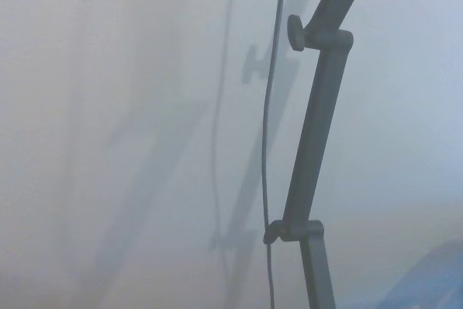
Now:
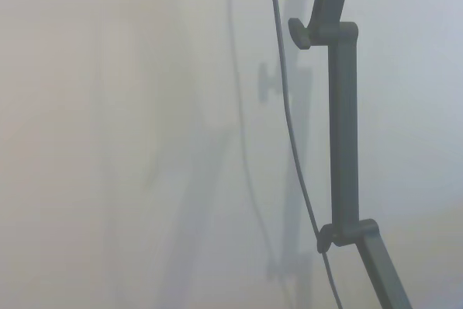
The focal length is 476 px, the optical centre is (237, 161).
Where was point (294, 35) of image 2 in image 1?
[290, 33]
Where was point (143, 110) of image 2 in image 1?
[122, 68]
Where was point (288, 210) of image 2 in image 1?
[244, 191]
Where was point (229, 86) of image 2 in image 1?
[215, 62]
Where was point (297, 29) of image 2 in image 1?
[295, 28]
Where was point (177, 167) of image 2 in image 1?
[145, 130]
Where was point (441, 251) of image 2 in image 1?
[375, 252]
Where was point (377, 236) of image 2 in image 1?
[320, 239]
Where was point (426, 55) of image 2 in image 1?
[411, 71]
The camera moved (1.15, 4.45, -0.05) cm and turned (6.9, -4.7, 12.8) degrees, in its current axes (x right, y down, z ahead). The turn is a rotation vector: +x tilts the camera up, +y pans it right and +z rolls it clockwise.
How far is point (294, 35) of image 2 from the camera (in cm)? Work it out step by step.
Same point in image 1: (290, 33)
Lens distortion: small
Corrected for the turn = (290, 33) rotated by (-6.9, 4.7, -12.8) degrees = (305, 79)
Shift in y = 79 − 35 = 44 px
Pixels from centre = 79 − 161 = -82 px
Depth = (focal length × move down − pixels from centre × move ahead) ÷ shift = (476 × 4.45 − (-82) × (-0.05)) ÷ 44 = (2118.2 − 4.1) ÷ 44 = 2114.1 ÷ 44 = 48.0 cm
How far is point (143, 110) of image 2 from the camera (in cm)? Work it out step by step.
Same point in image 1: (122, 68)
Lens distortion: small
Corrected for the turn = (122, 68) rotated by (-6.9, 4.7, -12.8) degrees = (153, 150)
Shift in y = 150 − 110 = 40 px
Pixels from centre = 150 − 161 = -11 px
Depth = (focal length × move down − pixels from centre × move ahead) ÷ shift = (476 × 4.45 − (-11) × (-0.05)) ÷ 40 = (2118.2 − 0.55) ÷ 40 = 2117.65 ÷ 40 = 52.9 cm
